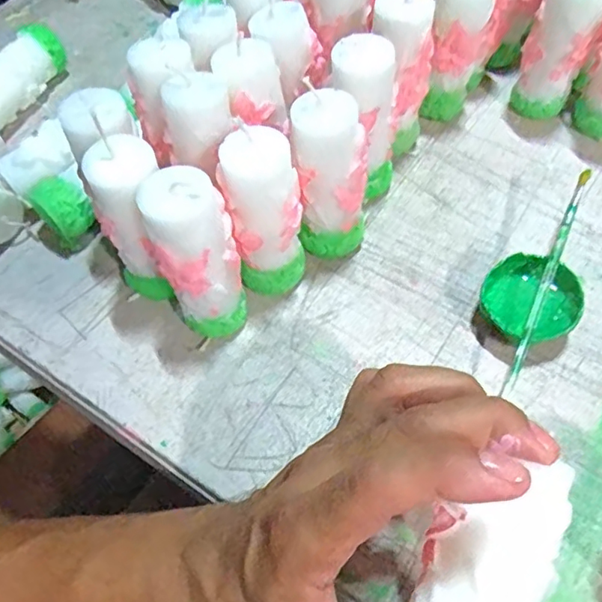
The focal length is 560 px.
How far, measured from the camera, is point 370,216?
15.25 inches

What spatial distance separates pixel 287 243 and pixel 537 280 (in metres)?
0.148

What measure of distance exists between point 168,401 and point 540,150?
0.321 metres

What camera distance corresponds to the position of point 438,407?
19.9 centimetres

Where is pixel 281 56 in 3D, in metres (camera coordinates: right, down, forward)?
(-0.012, -0.153, 0.351)

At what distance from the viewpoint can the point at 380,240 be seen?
377 millimetres

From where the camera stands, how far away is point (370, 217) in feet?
1.268

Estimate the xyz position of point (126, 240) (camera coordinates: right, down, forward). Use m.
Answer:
(-0.096, -0.033, 0.308)

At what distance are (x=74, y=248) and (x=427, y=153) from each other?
26.5cm

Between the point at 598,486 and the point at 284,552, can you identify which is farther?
the point at 598,486

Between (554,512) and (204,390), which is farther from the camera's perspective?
(204,390)

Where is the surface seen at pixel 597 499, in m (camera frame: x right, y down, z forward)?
(0.150, 0.100, 0.283)

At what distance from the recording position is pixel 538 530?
19.6cm

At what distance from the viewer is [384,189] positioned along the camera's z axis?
39.6cm

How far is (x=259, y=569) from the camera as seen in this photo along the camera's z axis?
0.204 m

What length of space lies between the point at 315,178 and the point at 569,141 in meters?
0.230

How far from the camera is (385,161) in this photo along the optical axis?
0.381 m

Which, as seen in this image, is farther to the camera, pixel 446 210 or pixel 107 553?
pixel 446 210

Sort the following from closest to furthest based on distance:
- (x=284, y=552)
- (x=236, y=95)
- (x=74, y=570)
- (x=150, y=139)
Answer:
(x=284, y=552)
(x=74, y=570)
(x=236, y=95)
(x=150, y=139)

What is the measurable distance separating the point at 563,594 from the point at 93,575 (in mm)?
222

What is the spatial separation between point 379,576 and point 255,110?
26.2 cm

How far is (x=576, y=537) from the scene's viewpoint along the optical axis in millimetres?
275

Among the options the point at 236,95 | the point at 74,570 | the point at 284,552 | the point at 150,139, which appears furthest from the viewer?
the point at 150,139
